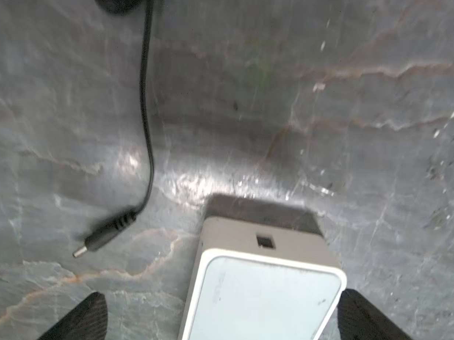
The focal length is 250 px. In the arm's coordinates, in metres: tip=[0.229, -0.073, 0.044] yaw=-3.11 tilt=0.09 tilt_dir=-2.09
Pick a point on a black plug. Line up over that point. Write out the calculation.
Black plug: pixel (110, 230)
Going straight down, the gripper lands at: (218, 271)
Gap right in the image ≈ -0.053 m
Gap up in the image ≈ 0.009 m
Image right, in the arm's axes = (cos(yaw), sin(yaw)) = (cos(-3.11), sin(-3.11)) = (-1.000, -0.032)
Image up, in the arm's axes = (-sin(yaw), cos(yaw)) = (0.032, -1.000)
Move = gap right · image right + gap up · image up = -0.053 · (-1.000, -0.032) + 0.009 · (0.032, -1.000) = (0.053, -0.007) m
New position = tip + move = (0.229, -0.073) + (0.053, -0.007) = (0.282, -0.080) m
Distance to move = √(0.053² + (-0.007)²) = 0.053 m
Already lined up (within 0.02 m)? 0.053 ≥ 0.02, so no
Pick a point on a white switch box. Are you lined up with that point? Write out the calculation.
White switch box: pixel (269, 277)
Going straight down, the gripper lands at: (218, 271)
Gap right in the image ≈ 0.024 m
Gap up in the image ≈ -0.005 m
Image right, in the arm's axes = (cos(yaw), sin(yaw)) = (cos(-3.11), sin(-3.11)) = (-1.000, -0.032)
Image up, in the arm's axes = (-sin(yaw), cos(yaw)) = (0.032, -1.000)
Move = gap right · image right + gap up · image up = 0.024 · (-1.000, -0.032) + (-0.005) · (0.032, -1.000) = (-0.024, 0.004) m
New position = tip + move = (0.229, -0.073) + (-0.024, 0.004) = (0.205, -0.069) m
Distance to move = √((-0.024)² + 0.004²) = 0.024 m
Lined up (within 0.02 m)? 0.024 ≥ 0.02, so no
